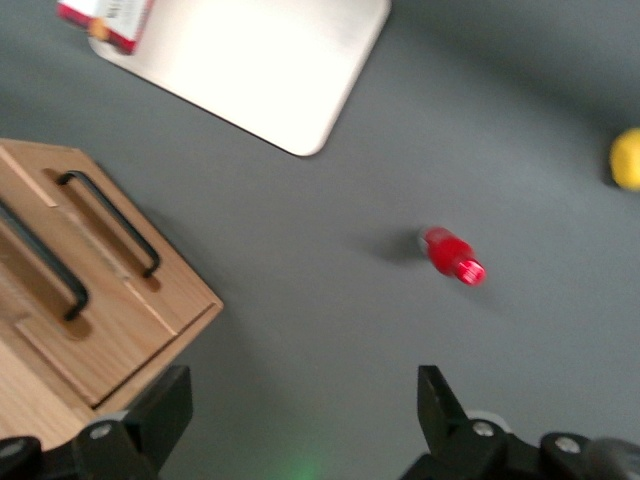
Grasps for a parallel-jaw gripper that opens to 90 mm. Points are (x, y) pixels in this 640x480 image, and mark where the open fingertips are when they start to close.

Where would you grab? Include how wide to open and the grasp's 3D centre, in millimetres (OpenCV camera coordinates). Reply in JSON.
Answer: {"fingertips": [[430, 272], [494, 253]], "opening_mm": 76, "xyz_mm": [161, 27, 451]}

